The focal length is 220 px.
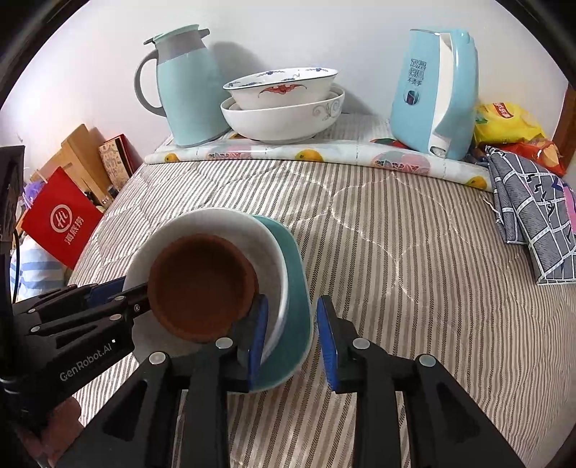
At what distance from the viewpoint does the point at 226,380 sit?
2.48 inches

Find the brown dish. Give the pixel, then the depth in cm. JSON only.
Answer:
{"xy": [202, 283], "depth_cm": 13.9}

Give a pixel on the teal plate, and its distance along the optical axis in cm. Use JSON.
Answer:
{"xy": [297, 287], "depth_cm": 14.9}

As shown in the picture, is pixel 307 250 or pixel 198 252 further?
pixel 307 250

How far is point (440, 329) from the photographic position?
6.00 inches

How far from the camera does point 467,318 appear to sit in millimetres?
151

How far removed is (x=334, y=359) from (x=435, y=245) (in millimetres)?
188

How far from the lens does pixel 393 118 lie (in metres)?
0.288

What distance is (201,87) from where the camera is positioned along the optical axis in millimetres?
287

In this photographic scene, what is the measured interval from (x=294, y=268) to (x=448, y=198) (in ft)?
0.742

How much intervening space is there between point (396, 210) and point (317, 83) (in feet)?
0.629

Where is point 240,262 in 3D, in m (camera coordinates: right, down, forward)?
(-0.033, 0.011, 0.138)

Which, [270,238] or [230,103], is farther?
[230,103]

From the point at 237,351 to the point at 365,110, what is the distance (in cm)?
46.1

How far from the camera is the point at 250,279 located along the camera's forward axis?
132 millimetres

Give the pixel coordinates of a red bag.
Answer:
(61, 223)

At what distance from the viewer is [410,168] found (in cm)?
24.7

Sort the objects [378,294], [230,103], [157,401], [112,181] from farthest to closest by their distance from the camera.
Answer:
[112,181], [230,103], [378,294], [157,401]

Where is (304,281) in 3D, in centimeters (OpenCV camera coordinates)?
(0.8, 2.5, 15.1)

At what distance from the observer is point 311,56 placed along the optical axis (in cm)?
30.2
